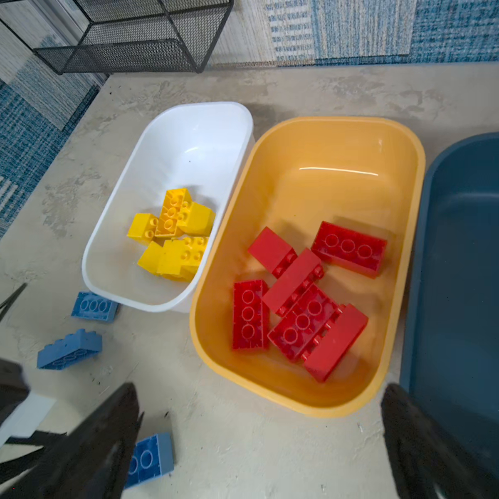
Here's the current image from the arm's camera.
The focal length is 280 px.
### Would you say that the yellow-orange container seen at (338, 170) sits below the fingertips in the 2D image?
No.

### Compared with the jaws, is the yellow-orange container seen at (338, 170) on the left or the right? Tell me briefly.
My answer: right.

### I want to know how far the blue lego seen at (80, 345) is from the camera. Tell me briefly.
Looks like 32.1 cm.

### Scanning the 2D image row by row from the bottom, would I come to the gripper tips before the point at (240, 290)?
Yes.

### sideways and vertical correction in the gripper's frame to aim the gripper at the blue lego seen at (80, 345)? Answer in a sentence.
Go 20.8 cm to the left and 14.9 cm down.

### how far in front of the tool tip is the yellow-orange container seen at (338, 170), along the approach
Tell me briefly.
Looks like 26.5 cm.

